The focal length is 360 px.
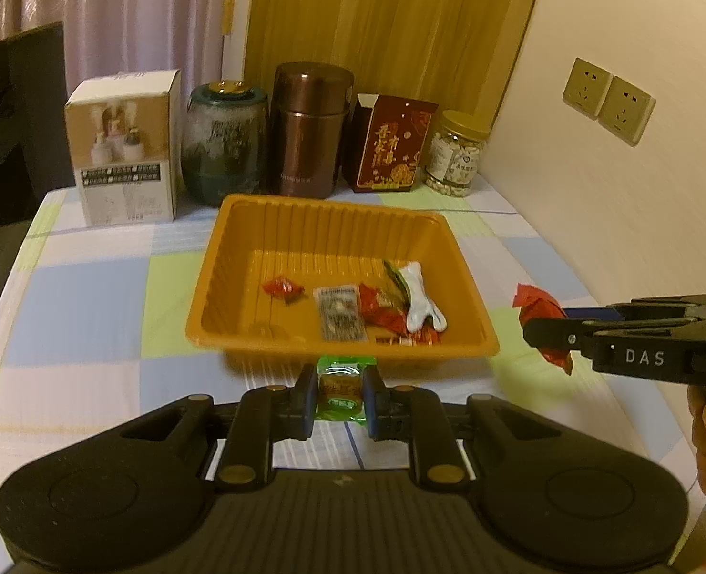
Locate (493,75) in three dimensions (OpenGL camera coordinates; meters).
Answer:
(0.281, 0.416, -0.577)

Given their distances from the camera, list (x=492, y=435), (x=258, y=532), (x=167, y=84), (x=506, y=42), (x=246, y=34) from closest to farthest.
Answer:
(x=258, y=532) → (x=492, y=435) → (x=167, y=84) → (x=246, y=34) → (x=506, y=42)

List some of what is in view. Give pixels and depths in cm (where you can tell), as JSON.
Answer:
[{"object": "nut jar", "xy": [455, 154], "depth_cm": 57.1}, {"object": "brown canister", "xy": [311, 127], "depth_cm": 44.9}, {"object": "white box", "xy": [125, 148], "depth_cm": 33.8}, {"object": "green-wrapped candy", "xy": [341, 390], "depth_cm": 13.7}, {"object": "dark glass jar", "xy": [224, 143]}, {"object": "packet", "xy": [537, 303], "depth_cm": 20.4}]

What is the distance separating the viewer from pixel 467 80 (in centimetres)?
57.0

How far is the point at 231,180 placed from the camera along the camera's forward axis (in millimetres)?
445

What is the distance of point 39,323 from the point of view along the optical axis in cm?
27.7

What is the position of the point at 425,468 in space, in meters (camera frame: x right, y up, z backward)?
(0.014, -0.036, -0.063)

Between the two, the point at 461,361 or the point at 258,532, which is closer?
the point at 258,532

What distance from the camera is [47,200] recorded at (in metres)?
0.41

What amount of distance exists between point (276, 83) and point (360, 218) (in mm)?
222

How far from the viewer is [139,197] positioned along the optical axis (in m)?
0.39

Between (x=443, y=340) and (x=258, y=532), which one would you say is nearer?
(x=258, y=532)

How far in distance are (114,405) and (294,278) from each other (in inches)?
9.59

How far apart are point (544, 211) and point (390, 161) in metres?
0.31

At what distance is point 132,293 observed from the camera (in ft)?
1.12

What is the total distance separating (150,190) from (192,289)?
151 mm

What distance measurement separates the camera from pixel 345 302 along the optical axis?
366 mm

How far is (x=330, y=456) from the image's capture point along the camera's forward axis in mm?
275
